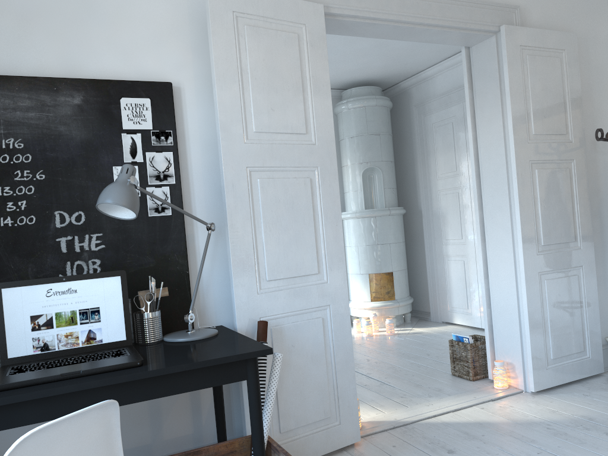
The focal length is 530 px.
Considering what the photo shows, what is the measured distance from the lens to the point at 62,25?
91.3 inches

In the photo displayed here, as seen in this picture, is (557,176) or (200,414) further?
(557,176)

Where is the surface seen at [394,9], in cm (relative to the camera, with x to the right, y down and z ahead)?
(52, -131, 302)

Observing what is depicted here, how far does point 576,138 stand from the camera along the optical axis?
11.7ft

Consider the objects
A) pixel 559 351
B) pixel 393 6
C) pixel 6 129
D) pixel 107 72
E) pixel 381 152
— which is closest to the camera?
pixel 6 129

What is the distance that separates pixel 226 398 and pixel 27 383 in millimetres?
1136

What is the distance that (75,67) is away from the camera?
7.66 feet

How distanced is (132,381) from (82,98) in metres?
1.29

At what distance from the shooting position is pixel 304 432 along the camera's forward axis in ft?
8.61

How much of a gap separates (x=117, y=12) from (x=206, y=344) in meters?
1.57

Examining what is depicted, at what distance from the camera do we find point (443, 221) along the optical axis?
19.0 ft

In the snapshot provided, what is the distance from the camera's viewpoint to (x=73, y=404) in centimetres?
164

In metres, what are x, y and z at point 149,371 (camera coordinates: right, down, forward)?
(-0.49, 0.43, 1.68)

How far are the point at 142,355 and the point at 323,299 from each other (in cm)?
106

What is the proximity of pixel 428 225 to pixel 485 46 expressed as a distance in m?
2.77

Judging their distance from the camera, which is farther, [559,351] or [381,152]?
[381,152]

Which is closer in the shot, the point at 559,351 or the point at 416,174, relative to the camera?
the point at 559,351

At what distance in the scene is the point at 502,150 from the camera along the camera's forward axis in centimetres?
342

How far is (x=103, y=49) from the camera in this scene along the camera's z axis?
2.39 m

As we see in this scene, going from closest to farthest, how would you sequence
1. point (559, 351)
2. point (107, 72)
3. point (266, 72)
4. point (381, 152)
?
point (107, 72)
point (266, 72)
point (559, 351)
point (381, 152)

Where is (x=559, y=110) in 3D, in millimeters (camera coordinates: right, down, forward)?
(1697, -843, 3495)

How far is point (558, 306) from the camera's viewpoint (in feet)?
11.3

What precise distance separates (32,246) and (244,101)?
1.14 meters
